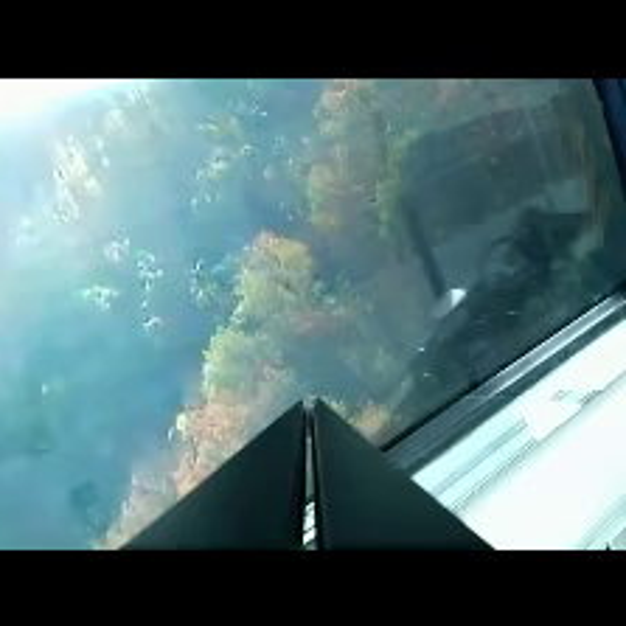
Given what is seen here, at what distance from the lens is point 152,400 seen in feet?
1.137

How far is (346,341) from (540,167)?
22.5 centimetres

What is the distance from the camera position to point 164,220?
0.355 metres

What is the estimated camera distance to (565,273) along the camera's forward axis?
1.754 feet

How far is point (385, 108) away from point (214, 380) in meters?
0.211

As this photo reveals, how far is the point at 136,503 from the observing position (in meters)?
0.338

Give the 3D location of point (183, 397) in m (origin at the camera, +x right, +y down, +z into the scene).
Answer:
(-0.068, 0.045, 0.355)

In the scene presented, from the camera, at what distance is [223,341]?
369 millimetres

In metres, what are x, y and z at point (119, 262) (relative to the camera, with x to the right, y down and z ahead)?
(-0.099, -0.026, 0.341)

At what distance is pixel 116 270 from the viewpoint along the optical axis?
340 millimetres

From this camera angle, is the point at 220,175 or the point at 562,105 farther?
the point at 562,105

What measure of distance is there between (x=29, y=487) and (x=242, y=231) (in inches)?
6.80

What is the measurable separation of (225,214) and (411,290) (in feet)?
0.457

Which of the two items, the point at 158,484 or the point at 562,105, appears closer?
the point at 158,484

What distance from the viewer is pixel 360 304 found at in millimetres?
422

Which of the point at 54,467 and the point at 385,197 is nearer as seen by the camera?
the point at 54,467

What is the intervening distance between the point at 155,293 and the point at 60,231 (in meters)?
0.056

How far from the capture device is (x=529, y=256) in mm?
511

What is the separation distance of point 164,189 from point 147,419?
0.121 meters

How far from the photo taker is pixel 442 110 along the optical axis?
1.535 feet

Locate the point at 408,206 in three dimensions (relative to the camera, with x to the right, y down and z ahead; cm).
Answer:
(6.3, -7.0, 44.7)
